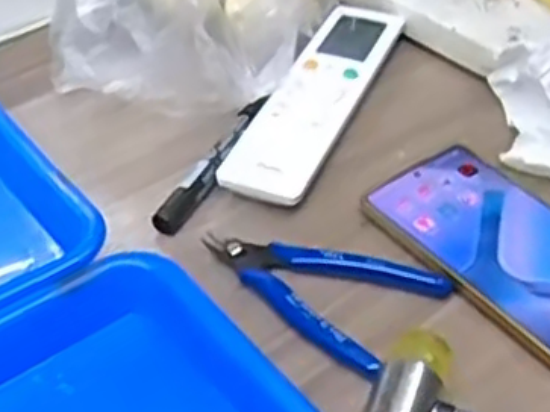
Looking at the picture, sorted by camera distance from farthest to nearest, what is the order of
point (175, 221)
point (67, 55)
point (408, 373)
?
point (67, 55)
point (175, 221)
point (408, 373)

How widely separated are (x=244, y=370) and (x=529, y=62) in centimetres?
26.8

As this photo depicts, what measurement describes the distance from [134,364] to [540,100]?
0.28 metres

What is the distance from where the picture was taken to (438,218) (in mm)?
469

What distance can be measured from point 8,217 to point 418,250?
22.1 cm

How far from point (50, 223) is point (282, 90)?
0.16 meters

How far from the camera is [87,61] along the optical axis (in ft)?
1.70

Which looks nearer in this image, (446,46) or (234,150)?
(234,150)

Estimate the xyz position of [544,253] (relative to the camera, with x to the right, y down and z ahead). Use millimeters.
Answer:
(135, 24, 449)

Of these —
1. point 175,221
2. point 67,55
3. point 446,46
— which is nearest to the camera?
point 175,221

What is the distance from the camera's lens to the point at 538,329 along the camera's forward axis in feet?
1.36

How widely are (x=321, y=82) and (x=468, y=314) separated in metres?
0.18

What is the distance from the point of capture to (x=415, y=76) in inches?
22.87

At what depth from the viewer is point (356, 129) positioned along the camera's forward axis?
1.759 ft

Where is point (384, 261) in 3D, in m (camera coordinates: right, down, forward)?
(0.054, 0.027, 0.446)

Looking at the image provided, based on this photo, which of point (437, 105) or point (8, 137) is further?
point (437, 105)

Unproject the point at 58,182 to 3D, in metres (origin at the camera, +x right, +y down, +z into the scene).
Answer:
(-0.112, -0.012, 0.469)

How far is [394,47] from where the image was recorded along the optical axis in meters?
0.59

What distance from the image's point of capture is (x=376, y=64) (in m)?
0.56

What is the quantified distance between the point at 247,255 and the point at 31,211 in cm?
12.1

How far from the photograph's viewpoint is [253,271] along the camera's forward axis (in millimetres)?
448

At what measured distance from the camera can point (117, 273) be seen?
41.8 centimetres

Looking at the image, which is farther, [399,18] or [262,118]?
[399,18]
